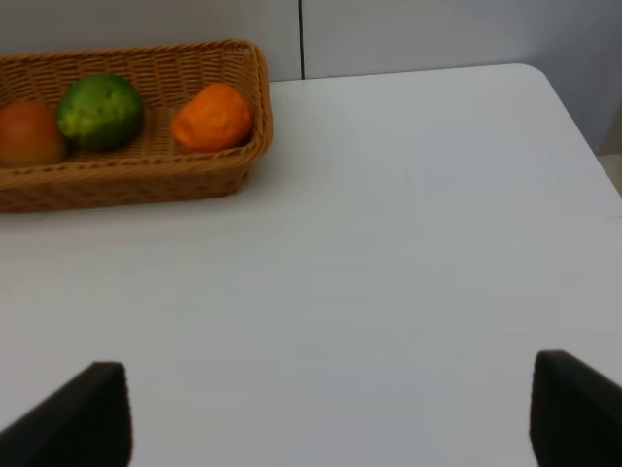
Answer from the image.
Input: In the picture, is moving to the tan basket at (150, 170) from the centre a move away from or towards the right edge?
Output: away from
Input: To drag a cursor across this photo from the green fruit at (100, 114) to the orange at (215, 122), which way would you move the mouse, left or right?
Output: right
